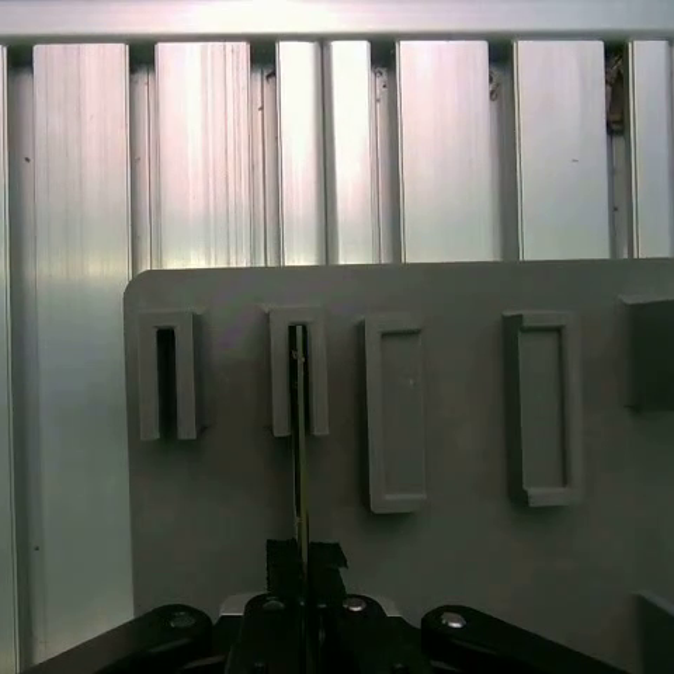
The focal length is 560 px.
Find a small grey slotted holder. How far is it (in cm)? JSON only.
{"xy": [511, 441], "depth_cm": 17.2}
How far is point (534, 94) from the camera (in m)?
0.184
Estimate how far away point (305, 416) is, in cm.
15.6
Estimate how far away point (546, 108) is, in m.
0.184
